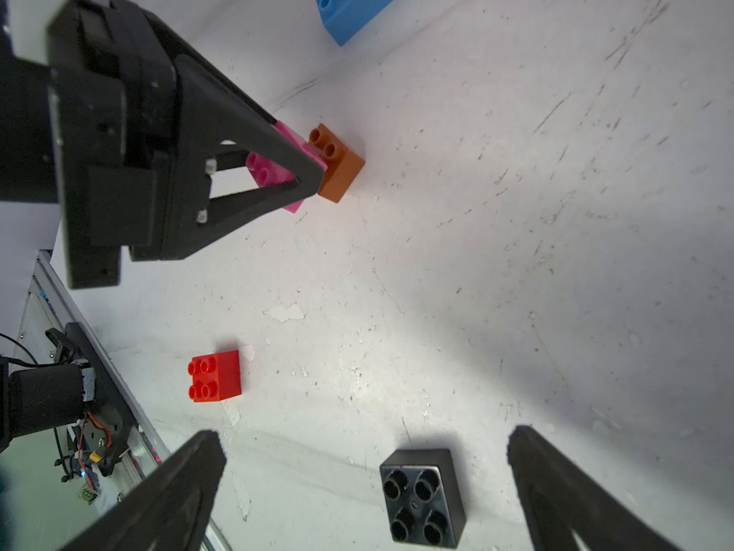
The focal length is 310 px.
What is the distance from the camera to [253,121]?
11.2cm

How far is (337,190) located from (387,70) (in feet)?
0.25

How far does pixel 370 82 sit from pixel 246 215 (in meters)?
0.12

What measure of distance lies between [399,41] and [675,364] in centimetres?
20.5

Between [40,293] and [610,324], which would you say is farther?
[40,293]

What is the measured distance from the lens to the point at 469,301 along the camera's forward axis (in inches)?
6.27

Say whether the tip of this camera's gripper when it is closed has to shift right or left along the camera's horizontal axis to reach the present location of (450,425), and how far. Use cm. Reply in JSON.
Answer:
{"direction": "right", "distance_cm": 4.4}

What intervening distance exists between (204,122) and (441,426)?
0.533ft

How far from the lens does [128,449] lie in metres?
0.32

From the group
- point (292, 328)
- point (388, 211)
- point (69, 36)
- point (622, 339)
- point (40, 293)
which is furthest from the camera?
point (40, 293)

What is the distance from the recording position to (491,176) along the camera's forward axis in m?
0.16

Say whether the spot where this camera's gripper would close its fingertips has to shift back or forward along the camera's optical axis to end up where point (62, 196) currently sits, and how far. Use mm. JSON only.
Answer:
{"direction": "back", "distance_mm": 18}

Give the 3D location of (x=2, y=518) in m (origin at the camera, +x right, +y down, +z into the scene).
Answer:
(-0.593, 0.368, 0.495)

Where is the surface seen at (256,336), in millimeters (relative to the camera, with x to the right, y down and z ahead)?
(-84, 43, 233)

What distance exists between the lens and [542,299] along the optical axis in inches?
5.65

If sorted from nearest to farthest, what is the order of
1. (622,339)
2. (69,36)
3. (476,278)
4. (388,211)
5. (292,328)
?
(69,36) < (622,339) < (476,278) < (388,211) < (292,328)

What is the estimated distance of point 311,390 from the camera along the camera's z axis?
0.20m

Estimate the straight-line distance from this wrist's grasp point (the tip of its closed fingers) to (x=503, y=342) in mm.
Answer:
88

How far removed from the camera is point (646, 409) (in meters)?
0.12

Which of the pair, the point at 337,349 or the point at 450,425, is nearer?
the point at 450,425

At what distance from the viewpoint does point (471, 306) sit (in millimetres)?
158

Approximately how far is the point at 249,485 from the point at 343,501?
8.3 cm

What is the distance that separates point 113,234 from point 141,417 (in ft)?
0.99

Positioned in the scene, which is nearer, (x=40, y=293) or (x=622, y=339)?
(x=622, y=339)

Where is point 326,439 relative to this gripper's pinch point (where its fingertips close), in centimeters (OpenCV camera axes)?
(-2.4, 4.7, 10.0)

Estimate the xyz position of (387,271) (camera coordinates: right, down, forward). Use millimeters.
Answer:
(12, -2, 183)

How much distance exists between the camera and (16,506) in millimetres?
467
